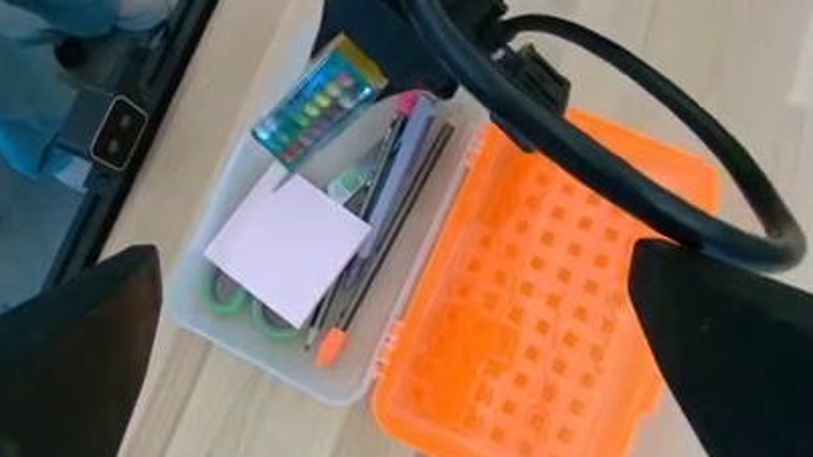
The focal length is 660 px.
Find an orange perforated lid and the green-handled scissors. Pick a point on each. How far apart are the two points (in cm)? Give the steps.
Orange perforated lid: at (520, 383), depth ≈ 38.8 cm
Green-handled scissors: at (229, 296), depth ≈ 41.2 cm
Difference in the image plane ≈ 18.2 cm
Depth difference = 41.2 − 38.8 = 2.4 cm
Total distance = √(difference in the image plane² + depth difference²) = √(18.2² + 2.4²) = 18.4 cm
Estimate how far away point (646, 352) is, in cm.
38.5
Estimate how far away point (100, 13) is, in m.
1.247
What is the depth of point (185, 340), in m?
0.423
